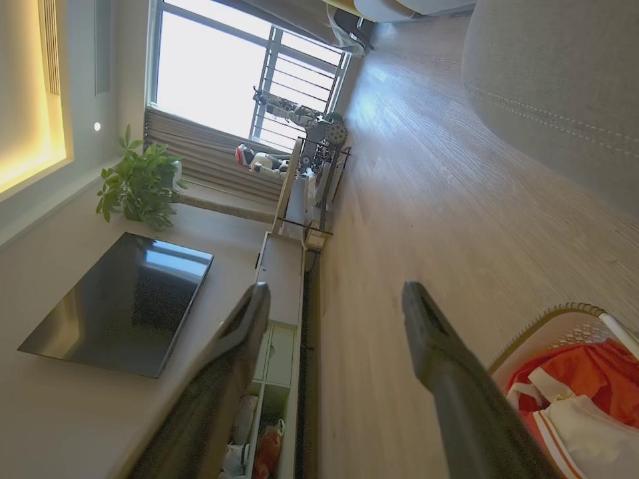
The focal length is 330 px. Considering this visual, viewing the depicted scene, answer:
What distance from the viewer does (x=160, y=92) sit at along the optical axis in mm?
3993

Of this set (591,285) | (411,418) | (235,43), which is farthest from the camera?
(235,43)

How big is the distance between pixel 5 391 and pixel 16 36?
8.712 feet

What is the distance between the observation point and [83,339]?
208.1 cm

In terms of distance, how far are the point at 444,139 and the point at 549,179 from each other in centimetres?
54.6

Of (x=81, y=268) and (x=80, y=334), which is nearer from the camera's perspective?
(x=80, y=334)

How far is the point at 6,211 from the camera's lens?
8.957 feet

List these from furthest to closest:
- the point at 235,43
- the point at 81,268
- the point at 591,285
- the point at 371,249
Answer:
the point at 235,43 > the point at 81,268 > the point at 371,249 > the point at 591,285

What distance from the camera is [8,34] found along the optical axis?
2.510 m

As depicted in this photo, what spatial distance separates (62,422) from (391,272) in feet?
6.364

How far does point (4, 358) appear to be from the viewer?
1.991 metres

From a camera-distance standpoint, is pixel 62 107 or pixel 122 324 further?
pixel 62 107

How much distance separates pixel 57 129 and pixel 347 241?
302.8 cm

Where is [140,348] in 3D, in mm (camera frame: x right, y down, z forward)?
(-1108, 677, 2075)

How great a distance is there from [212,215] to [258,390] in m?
2.419

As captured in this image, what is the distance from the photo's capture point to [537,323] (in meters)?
0.429

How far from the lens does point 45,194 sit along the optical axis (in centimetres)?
312.4

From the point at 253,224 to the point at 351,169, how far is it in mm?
1518

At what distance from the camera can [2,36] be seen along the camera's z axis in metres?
2.469

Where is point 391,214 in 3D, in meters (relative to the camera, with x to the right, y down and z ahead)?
(0.321, -0.110, 1.453)

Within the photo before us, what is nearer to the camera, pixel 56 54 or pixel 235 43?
pixel 56 54

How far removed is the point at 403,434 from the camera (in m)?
0.899

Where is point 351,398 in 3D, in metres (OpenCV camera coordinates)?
(0.131, 0.659, 1.361)
